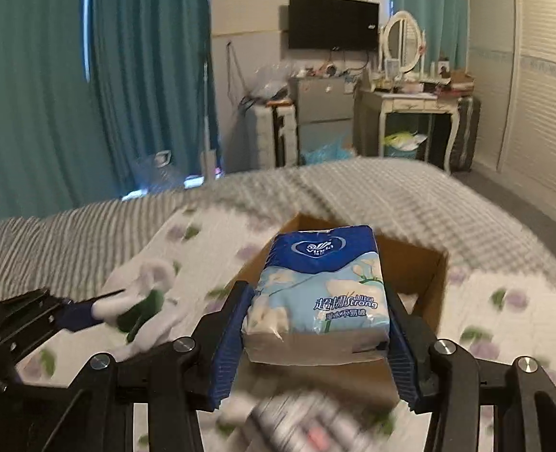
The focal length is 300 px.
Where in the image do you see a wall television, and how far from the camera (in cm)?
(334, 22), 177.2 cm

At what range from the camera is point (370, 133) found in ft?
6.799

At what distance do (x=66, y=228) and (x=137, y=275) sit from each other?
1.046ft

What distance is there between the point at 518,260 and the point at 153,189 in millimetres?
1781

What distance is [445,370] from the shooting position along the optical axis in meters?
0.063

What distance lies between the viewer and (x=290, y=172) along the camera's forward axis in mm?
752

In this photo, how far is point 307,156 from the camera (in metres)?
1.779

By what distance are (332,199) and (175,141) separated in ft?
6.047

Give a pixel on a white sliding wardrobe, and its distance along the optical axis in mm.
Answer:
[540, 73], 1287 mm

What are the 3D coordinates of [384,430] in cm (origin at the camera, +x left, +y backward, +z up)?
(-10.7, -25.1, -22.6)

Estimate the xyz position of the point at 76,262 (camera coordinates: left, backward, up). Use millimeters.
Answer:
(399, -481, -76)

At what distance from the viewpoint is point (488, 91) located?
1.893 metres

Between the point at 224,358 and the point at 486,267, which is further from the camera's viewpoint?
the point at 486,267

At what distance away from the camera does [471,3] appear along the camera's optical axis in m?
1.673

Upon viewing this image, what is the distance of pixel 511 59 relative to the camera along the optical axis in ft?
5.017

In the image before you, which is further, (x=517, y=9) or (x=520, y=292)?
(x=517, y=9)

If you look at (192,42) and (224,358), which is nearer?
(224,358)

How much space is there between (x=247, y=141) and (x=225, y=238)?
1812 millimetres

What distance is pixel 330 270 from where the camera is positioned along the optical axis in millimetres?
113

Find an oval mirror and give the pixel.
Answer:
(404,34)
